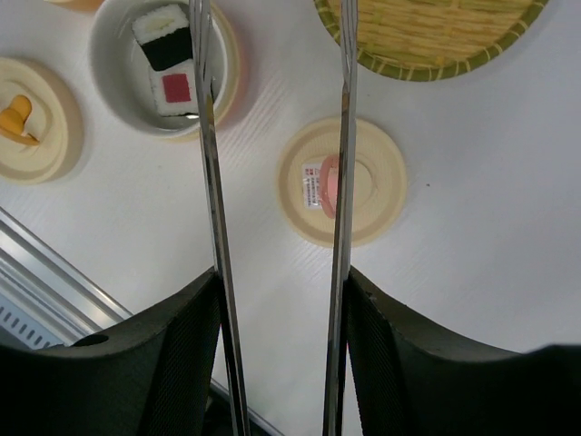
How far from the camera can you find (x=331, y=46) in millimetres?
292

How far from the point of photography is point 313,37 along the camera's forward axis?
0.291 metres

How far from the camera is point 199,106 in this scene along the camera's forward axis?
278mm

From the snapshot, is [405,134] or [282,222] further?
[282,222]

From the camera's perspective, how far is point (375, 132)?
0.958 feet

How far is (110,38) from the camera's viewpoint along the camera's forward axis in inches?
10.65

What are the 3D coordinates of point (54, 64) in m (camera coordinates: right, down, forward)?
(-0.216, -0.144, 0.323)

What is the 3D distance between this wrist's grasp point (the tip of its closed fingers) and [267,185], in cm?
19.2

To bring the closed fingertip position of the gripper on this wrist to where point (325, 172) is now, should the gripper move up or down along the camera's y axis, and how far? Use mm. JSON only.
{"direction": "up", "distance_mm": 62}

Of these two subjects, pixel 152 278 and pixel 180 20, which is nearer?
pixel 180 20

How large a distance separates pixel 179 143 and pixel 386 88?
19.1 cm

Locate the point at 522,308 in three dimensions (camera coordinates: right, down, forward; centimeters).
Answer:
(22.3, 8.4, 33.8)

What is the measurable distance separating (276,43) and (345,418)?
1.296 feet

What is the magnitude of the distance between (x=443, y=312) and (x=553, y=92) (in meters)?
0.214

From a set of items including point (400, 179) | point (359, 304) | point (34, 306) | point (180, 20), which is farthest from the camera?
point (34, 306)

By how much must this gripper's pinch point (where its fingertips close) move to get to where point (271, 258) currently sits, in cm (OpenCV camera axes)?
(-1.5, 1.7, 20.5)

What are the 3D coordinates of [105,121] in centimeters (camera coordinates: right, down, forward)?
(-17.4, -9.4, 33.3)

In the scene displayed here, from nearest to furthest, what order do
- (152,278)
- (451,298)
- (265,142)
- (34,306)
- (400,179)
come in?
1. (400,179)
2. (265,142)
3. (451,298)
4. (152,278)
5. (34,306)

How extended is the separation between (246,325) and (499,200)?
274mm

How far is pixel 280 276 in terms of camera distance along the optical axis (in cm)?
35.8

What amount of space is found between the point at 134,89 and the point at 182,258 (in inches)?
6.51

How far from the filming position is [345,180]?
0.305 m

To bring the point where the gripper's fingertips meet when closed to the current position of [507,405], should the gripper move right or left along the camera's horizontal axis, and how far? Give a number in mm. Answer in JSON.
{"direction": "right", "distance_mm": 29}

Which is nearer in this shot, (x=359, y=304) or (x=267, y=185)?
(x=359, y=304)

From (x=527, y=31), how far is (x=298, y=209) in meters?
0.229

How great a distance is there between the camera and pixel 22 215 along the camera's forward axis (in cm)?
37.4

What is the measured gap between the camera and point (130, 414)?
0.060m
